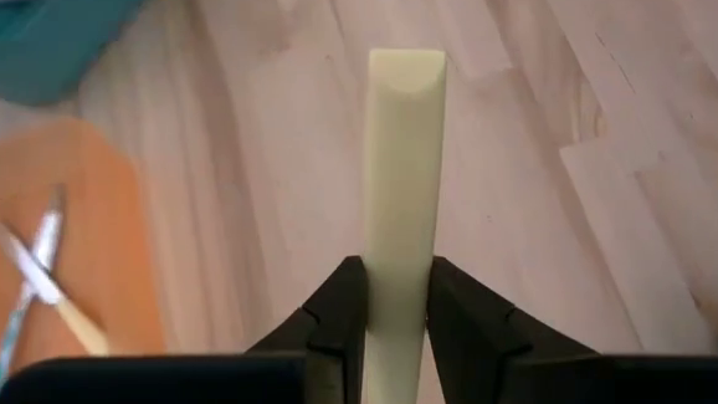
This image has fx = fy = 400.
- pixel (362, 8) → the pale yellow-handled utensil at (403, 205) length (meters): 0.335
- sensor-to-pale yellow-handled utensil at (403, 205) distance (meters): 0.095
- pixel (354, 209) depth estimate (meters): 0.327
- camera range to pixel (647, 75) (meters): 0.330
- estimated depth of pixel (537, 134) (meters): 0.327
